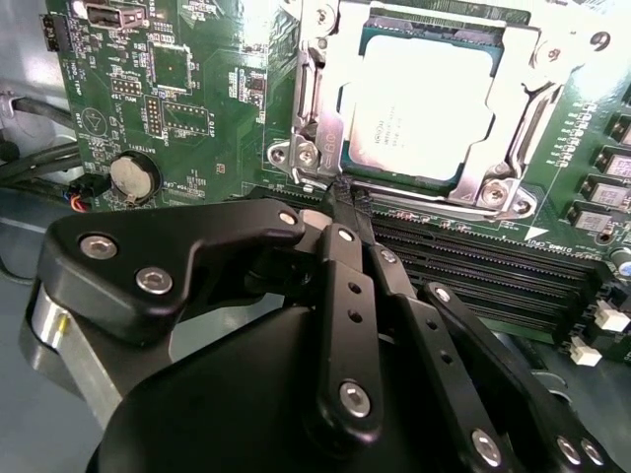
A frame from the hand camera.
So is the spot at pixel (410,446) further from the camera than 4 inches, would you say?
no
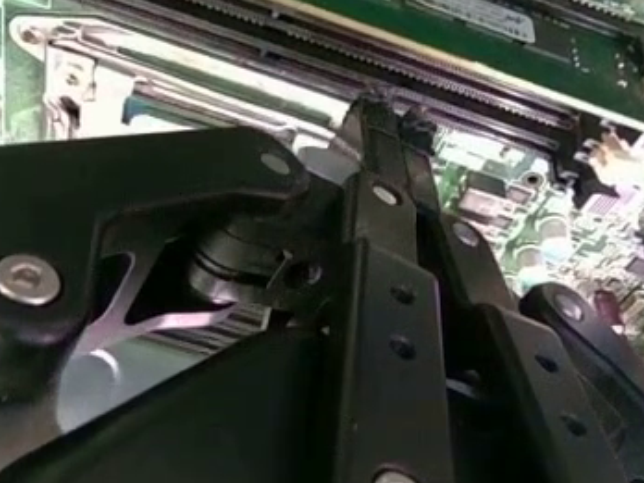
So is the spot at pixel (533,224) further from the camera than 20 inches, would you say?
no
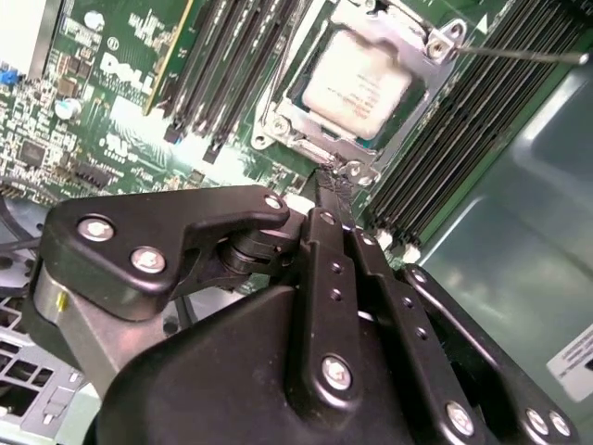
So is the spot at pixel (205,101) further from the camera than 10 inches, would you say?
no
